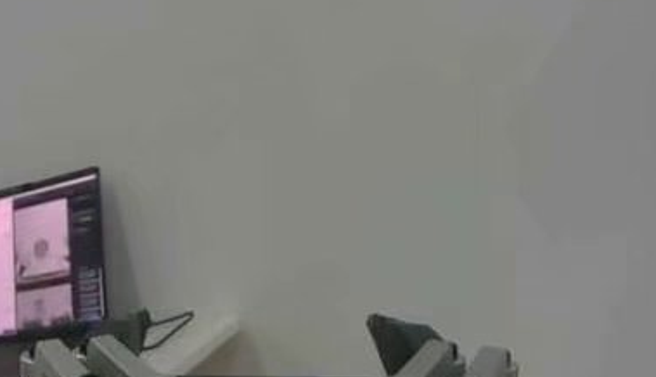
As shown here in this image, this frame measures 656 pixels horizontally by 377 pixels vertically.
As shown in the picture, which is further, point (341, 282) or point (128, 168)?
point (128, 168)

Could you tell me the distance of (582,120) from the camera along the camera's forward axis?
0.688 meters

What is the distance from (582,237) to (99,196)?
0.639m

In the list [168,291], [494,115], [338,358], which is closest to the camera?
[494,115]

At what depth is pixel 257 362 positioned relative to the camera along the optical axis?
2.598ft

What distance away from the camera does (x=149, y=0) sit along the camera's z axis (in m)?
0.822

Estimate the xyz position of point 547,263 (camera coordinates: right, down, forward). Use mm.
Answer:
(250, 87, 702)

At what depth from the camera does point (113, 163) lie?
0.846 meters

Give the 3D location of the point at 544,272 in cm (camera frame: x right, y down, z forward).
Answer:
(24.6, 9.7, 70.3)

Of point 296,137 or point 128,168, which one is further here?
point 128,168

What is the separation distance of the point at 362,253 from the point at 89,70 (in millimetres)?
508

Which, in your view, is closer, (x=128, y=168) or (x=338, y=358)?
(x=338, y=358)

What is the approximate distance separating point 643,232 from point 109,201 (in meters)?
0.702

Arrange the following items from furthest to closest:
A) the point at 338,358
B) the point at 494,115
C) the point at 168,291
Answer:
the point at 168,291 → the point at 338,358 → the point at 494,115

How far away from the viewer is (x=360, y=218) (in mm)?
753

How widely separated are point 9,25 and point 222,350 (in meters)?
0.641

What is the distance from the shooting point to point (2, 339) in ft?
2.727

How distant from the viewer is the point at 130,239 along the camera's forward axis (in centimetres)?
84.0

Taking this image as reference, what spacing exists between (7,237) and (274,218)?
450 millimetres

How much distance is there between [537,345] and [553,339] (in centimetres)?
1.8

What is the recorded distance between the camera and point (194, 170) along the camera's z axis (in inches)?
31.91

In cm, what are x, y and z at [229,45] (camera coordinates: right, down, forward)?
(-14.0, -20.2, 79.2)

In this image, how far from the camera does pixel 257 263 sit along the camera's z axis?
790mm
